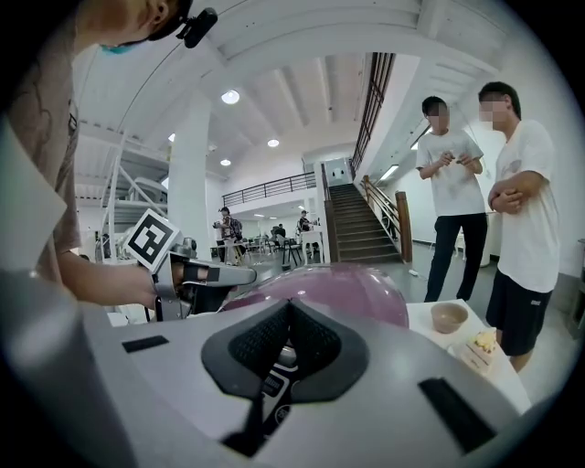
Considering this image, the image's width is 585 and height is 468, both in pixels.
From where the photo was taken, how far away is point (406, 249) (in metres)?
2.049

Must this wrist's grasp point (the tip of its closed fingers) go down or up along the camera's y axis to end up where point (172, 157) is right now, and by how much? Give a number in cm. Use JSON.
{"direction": "up", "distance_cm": 70.2}

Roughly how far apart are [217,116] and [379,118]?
18.736 ft

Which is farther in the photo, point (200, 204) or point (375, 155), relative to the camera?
point (375, 155)

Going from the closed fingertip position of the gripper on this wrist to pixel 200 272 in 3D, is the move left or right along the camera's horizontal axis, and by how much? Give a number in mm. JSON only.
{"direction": "left", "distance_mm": 121}

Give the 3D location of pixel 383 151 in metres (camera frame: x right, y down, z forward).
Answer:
(2.051, -1.821, 2.524)

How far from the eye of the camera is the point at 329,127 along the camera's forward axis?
19.570 ft

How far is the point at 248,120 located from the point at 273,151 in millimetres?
2159

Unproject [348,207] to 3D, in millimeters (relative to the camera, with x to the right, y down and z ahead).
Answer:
(1849, -818, 4323)

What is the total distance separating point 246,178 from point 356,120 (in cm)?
671.4

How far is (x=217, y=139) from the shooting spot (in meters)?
5.270

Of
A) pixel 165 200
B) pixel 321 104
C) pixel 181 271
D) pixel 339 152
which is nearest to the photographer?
pixel 181 271

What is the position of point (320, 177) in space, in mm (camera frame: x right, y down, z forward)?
(535, -1041, 2527)

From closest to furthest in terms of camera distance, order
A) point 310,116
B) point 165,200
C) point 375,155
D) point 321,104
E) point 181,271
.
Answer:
point 181,271 → point 165,200 → point 375,155 → point 321,104 → point 310,116

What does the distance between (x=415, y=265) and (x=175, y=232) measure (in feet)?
9.354

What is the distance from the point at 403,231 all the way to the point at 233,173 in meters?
8.371

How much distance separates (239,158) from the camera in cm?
719.7

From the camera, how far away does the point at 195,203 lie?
98.8 cm

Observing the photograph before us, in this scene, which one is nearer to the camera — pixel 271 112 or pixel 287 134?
pixel 271 112

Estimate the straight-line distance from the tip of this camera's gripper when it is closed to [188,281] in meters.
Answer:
0.147

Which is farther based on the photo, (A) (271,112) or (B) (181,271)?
(A) (271,112)

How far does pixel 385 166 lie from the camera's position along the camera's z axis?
12.123 ft

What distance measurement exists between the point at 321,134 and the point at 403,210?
20.245 feet

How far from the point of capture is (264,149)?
684.9 centimetres

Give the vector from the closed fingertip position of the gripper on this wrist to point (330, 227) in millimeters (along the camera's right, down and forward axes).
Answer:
(700, -139, 2365)

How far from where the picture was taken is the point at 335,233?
8.069ft

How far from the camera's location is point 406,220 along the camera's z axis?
2.015 m
